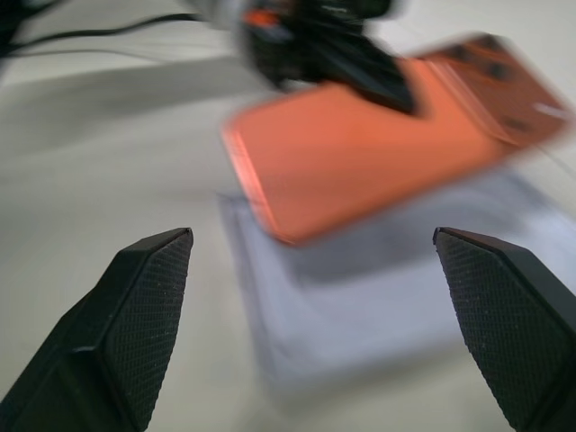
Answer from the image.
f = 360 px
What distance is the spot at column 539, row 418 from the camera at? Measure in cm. About 6.1 cm.
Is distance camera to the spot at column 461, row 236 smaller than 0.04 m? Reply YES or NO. NO.
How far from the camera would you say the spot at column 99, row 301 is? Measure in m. About 0.062 m.
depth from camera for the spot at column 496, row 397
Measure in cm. About 7.3 cm.
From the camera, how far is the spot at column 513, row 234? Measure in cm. About 18.9 cm.
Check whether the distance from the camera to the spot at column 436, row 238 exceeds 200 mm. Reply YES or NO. NO.
